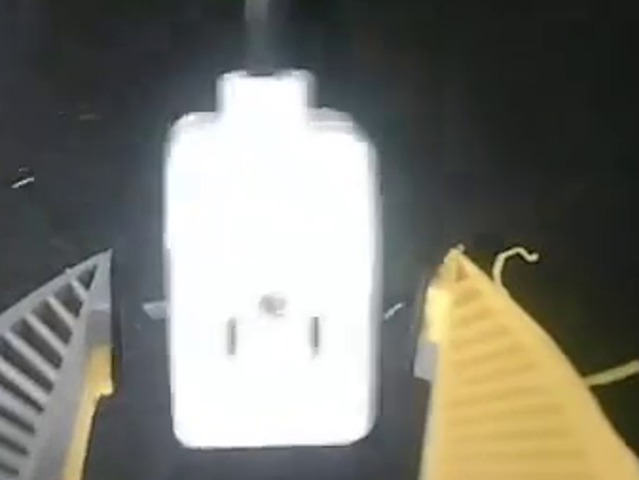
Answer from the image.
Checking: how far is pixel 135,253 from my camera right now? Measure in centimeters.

14.1

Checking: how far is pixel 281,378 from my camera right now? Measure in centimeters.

11.3

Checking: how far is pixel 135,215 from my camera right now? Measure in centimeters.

13.9

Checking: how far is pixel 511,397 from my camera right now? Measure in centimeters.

10.4

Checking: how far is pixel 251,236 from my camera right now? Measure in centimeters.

10.8

